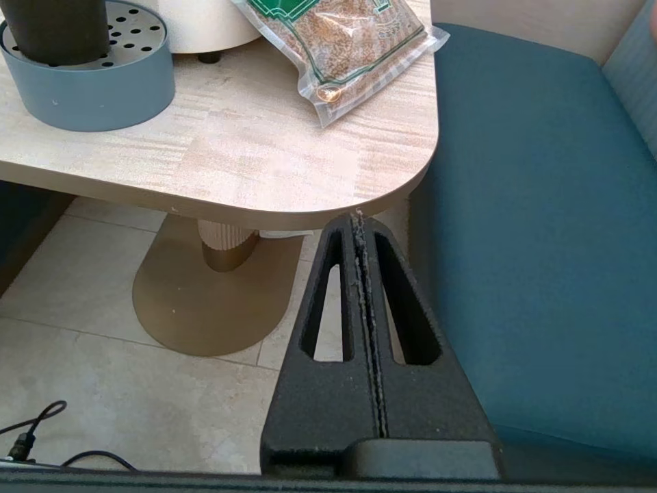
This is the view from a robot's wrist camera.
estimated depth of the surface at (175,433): 0.82 m
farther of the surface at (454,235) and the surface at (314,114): the surface at (454,235)
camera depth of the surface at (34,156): 0.30 m
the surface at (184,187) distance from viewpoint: 0.30 m
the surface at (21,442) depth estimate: 0.75 m
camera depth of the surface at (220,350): 0.93 m
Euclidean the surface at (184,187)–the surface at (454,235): 0.53 m
